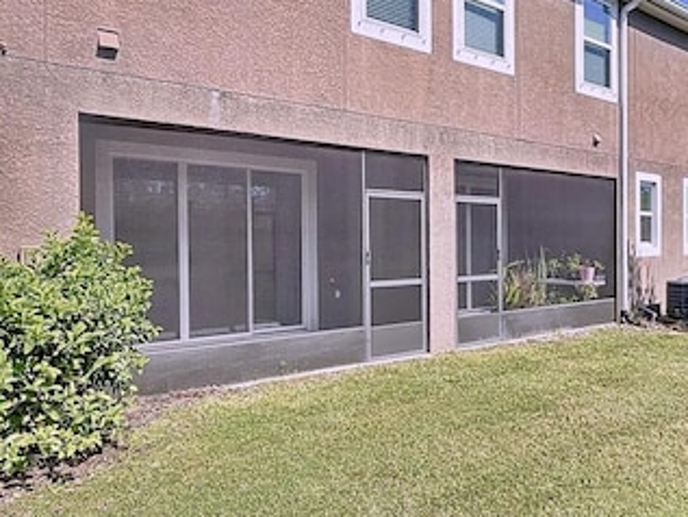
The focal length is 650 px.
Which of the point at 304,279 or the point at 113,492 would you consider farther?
the point at 304,279

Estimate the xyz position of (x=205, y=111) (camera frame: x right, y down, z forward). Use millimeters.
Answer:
(-1446, -1569, 7099)

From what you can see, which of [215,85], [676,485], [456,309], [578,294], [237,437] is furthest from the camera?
[578,294]

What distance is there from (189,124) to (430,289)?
410cm

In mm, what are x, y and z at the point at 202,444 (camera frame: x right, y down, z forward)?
(-1147, 1546, 5619)

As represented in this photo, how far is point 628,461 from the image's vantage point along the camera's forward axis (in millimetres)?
4801

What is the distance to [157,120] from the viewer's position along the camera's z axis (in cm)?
684

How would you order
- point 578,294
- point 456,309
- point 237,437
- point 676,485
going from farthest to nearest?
point 578,294 > point 456,309 > point 237,437 > point 676,485

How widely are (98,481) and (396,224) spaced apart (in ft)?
17.3

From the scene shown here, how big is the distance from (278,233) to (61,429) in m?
5.07

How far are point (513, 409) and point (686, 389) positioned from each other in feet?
7.19

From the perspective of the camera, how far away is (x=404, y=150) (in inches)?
348

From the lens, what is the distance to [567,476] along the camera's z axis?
4571mm

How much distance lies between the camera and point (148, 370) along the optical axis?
7.04 metres

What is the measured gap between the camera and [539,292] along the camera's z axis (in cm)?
1150

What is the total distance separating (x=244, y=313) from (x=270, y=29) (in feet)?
12.9

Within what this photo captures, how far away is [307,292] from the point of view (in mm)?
9752

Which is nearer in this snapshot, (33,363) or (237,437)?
(33,363)

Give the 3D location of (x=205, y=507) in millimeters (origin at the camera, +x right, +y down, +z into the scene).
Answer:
(-870, 1597, 4337)

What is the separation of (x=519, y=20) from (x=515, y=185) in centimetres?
284

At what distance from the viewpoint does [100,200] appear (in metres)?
8.14

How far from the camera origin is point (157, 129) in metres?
7.06

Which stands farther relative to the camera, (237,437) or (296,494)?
(237,437)
